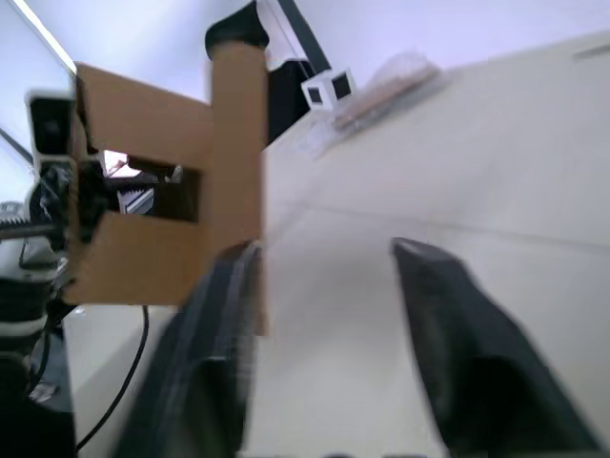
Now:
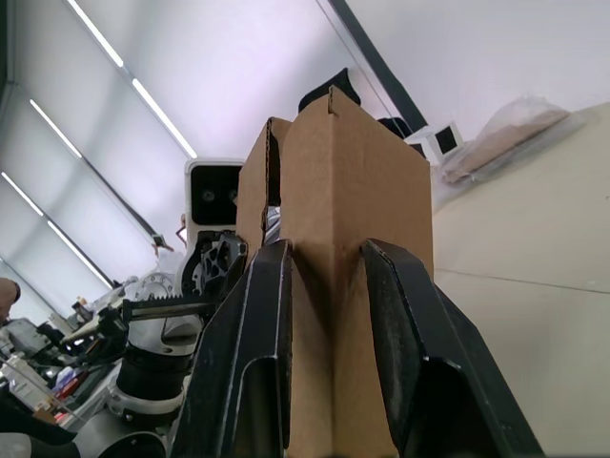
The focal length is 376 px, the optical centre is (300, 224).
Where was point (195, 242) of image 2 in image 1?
[40, 171]
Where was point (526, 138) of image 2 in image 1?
[404, 90]
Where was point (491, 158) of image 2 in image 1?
[373, 107]
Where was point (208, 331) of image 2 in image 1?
on the gripper
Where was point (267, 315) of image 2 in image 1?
on the gripper
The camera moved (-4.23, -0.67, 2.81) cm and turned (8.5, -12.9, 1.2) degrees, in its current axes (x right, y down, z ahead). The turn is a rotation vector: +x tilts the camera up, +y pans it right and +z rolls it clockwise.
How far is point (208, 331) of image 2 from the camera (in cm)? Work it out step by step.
Match in image 1: it moves with the camera, so can't triangulate
Depth by eye ≈ 6.4 cm
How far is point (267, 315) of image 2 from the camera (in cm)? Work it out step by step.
Match in image 1: it moves with the camera, so can't triangulate
Depth by eye ≈ 6.5 cm
